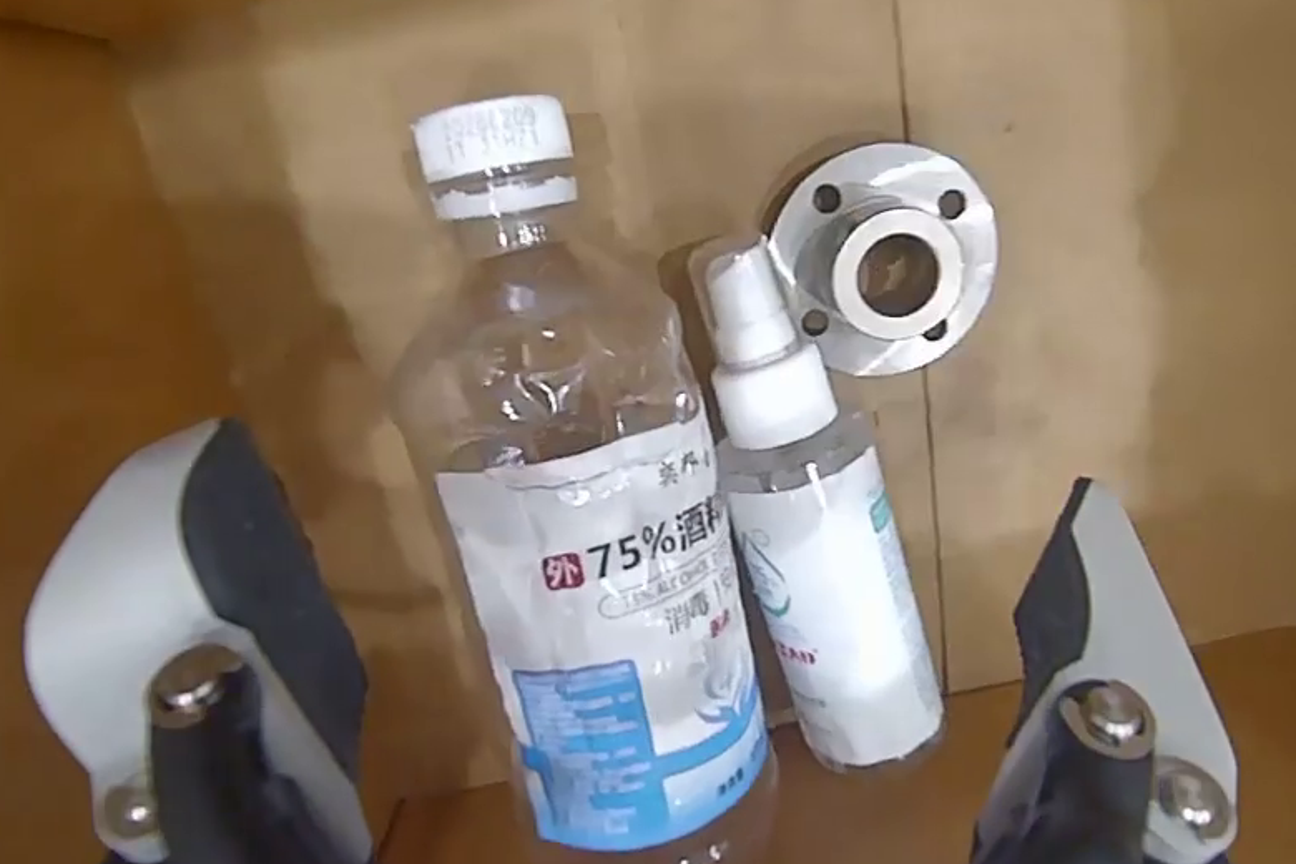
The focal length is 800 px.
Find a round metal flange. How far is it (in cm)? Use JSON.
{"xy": [884, 248], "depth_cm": 18.0}
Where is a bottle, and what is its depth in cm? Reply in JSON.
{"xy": [810, 510], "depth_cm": 17.7}
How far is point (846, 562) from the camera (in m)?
0.182
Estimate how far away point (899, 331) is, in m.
0.178
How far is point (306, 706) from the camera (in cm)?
9.0
